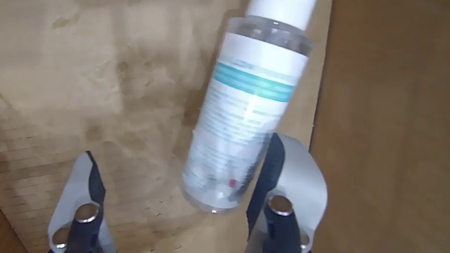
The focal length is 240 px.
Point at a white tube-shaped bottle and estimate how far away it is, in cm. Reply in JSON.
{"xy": [266, 47], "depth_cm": 9.4}
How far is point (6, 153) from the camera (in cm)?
13.7
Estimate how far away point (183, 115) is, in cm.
14.2
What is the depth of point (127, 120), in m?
0.139
